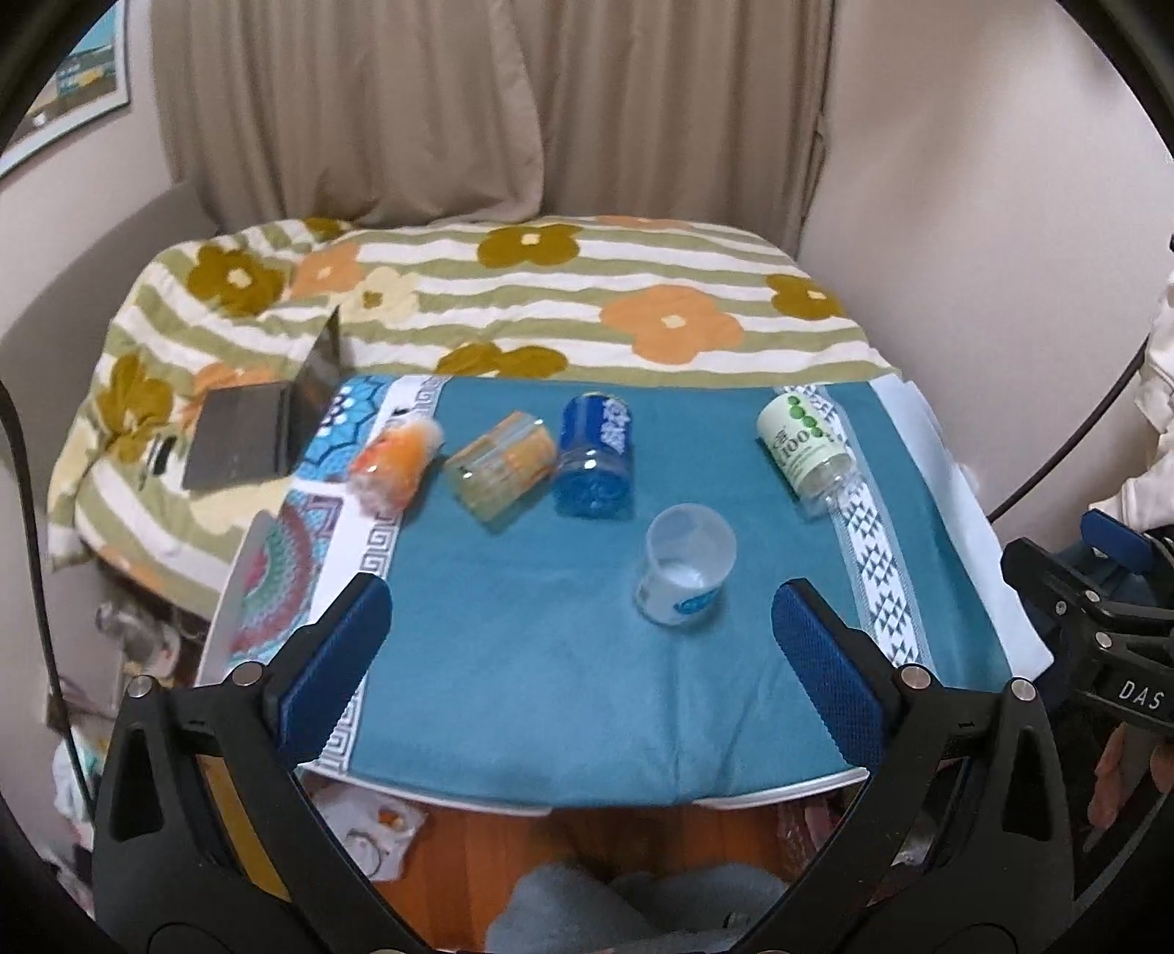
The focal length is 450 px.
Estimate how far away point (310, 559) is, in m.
0.334
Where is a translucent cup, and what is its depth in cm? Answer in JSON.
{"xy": [690, 548], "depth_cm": 31.2}
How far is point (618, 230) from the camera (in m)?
1.134
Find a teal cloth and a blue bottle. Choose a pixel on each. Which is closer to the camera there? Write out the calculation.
Teal cloth: at (519, 677), depth ≈ 28.7 cm
Blue bottle: at (593, 475), depth ≈ 34.3 cm
Comparison: 28.7 < 34.3
Answer: teal cloth
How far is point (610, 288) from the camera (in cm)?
96.7
